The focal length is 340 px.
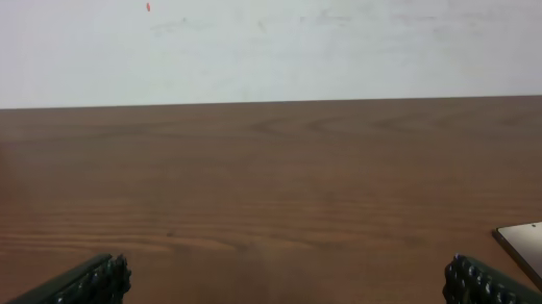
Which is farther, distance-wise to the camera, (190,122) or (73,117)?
(73,117)

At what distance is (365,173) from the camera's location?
41.3cm

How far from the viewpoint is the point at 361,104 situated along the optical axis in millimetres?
591

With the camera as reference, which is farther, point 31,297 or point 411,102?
point 411,102

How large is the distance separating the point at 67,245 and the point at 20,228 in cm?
6.7

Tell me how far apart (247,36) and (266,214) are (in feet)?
1.068

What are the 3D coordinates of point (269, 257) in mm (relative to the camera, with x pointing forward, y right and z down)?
(304, -1, 95)

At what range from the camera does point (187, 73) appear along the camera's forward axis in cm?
58.9

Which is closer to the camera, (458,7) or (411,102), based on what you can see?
(458,7)

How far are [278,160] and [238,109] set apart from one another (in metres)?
0.183

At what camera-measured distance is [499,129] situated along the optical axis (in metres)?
0.496

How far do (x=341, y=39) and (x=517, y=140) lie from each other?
0.305 meters

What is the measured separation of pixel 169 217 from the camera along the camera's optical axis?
35.9 centimetres

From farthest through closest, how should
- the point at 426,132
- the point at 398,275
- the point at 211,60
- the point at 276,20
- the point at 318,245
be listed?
the point at 211,60, the point at 276,20, the point at 426,132, the point at 318,245, the point at 398,275

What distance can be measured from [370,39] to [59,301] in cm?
56.8

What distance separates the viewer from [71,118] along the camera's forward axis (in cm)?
58.6

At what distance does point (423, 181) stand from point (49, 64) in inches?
24.20

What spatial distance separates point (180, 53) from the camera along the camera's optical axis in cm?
57.2

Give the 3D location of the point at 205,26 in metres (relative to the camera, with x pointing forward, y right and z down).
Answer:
(0.549, -0.104, -0.202)

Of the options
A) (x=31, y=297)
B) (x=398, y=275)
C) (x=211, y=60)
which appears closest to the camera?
(x=31, y=297)

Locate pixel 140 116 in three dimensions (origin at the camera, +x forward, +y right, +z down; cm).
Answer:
(58.5, -22.1, -6.1)

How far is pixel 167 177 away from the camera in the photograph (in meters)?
0.424

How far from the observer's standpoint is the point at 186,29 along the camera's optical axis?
55.2 centimetres
